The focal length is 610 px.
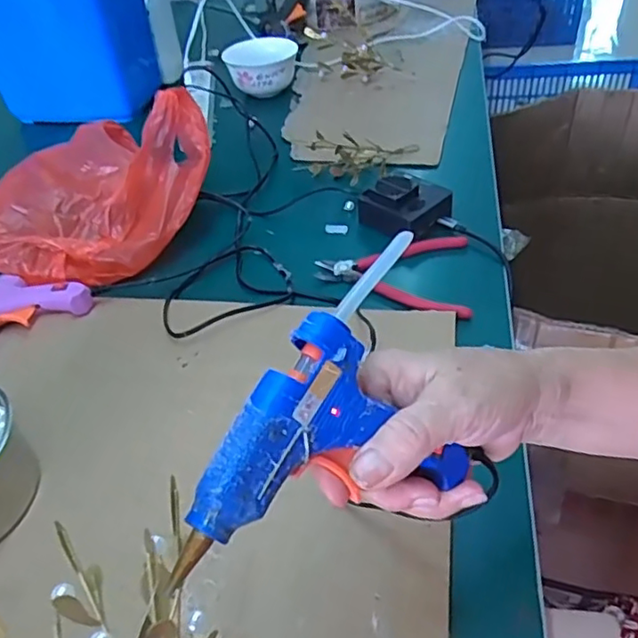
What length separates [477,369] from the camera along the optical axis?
0.920 feet

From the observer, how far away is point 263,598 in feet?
1.206

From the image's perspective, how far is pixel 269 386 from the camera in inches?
9.85

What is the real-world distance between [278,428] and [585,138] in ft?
2.904

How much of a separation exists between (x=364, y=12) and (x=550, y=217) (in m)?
0.546

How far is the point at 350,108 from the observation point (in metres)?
0.968

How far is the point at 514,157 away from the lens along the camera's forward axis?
97.8cm

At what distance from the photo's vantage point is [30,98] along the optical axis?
939 mm

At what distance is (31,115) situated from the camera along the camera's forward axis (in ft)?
3.151

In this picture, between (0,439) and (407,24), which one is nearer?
(0,439)

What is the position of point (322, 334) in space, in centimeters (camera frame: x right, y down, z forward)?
(0.2, 0.6, 26.0)

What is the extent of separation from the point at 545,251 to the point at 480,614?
2.717 ft

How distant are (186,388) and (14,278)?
23.4cm

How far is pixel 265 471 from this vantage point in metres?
0.241

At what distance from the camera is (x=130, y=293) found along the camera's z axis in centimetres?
59.6

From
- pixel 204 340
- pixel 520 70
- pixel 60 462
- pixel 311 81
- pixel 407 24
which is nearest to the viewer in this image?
pixel 60 462

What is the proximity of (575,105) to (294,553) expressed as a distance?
806mm

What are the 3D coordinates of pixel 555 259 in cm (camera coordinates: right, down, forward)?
(42.2, -10.6, 107.1)

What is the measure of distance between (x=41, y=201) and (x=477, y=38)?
0.789 meters

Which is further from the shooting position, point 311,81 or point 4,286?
point 311,81

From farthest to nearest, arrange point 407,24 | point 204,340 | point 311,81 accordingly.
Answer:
point 407,24, point 311,81, point 204,340

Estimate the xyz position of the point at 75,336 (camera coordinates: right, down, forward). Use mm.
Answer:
(-223, 16, 560)

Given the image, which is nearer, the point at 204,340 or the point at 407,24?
the point at 204,340
